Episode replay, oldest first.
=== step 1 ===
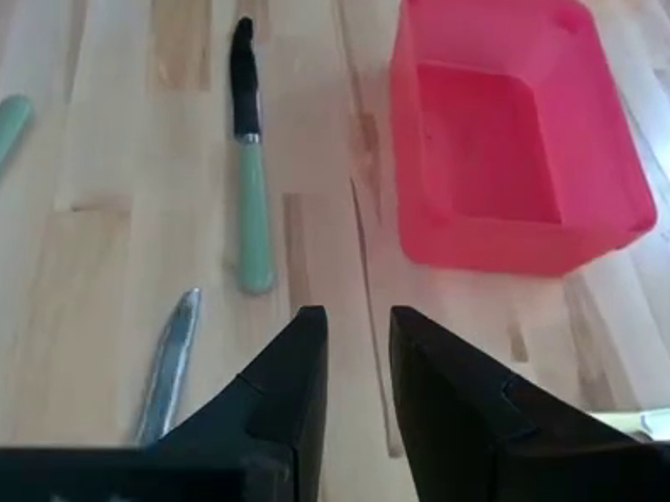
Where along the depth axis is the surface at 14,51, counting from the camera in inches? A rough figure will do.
14
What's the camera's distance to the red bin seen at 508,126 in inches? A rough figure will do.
15
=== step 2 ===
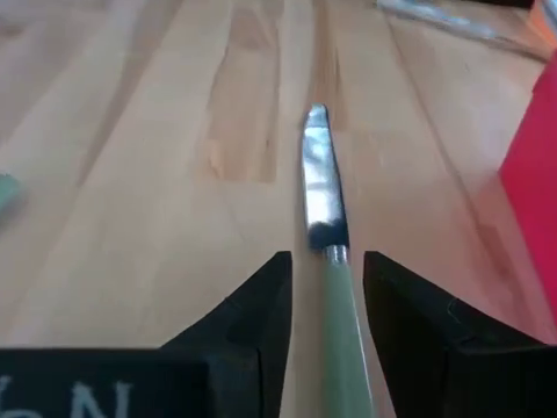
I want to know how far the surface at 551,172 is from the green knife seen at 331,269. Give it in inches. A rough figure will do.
4
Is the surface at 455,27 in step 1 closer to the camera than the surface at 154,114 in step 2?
no
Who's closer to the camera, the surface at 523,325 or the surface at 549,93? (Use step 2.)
surface at 523,325
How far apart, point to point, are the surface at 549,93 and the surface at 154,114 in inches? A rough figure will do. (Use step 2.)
8
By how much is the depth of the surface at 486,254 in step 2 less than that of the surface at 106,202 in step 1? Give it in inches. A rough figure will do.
5
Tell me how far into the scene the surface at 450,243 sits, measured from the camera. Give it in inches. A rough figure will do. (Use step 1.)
12
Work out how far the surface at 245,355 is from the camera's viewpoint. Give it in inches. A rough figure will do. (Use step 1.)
11
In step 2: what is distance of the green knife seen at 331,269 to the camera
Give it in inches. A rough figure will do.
6
